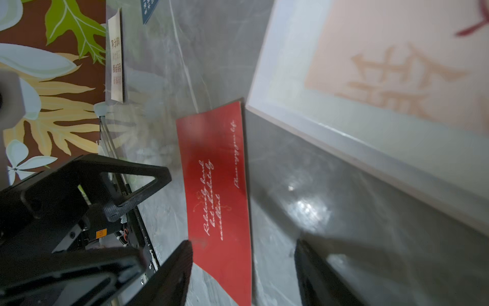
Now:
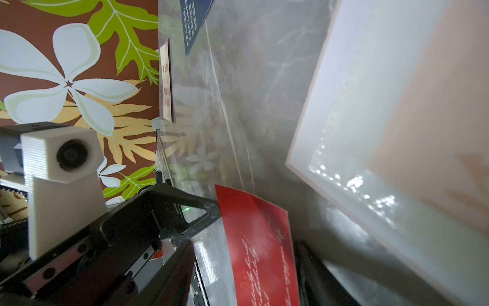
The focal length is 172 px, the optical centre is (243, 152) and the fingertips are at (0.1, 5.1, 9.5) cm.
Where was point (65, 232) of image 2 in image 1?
out of view
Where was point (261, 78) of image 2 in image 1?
[224, 36]
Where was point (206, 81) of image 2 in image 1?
[167, 49]
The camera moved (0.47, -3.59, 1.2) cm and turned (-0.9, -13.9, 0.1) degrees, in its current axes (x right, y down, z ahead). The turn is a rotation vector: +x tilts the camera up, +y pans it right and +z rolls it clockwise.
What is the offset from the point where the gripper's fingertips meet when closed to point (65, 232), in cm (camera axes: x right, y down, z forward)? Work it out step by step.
Same point in image 1: out of view, so can't triangulate
Depth by eye: about 13.0 cm
Right of the camera: about -13.5 cm
Down from the camera: about 5.7 cm
From the fingertips = (right, down, depth) - fingertips = (-13.5, 5.7, 13.0) - (0.1, 5.1, 9.5) = (-13.6, 0.6, 3.5) cm
If I closed now, would that point be between the fingertips? no
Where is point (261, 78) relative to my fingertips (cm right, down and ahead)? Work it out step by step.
Same point in image 1: (224, 36)
Lens distortion: small
With the camera's turn undone = (224, 36) rotated by (0.9, 13.9, -0.1) degrees = (266, 32)
Parallax in y = 32 - 78 = -46 px
Pixels from centre = 32 - 152 = -120 px
Depth = (focal length * move down - pixels from centre * move ahead) / parallax = (172 * (-3.59) - (-120) * 1.2) / (-46) = (-617.48 - (-144)) / (-46) = -473.48 / (-46) = 10.3 cm
Right of the camera: about 1.1 cm
Down from the camera: about -4.1 cm
From the fingertips = (right, down, depth) - fingertips = (1.1, -4.1, 10.3) - (0.1, 5.1, 9.5) = (1.0, -9.2, 0.8) cm
If I closed now, would that point be between the fingertips? no
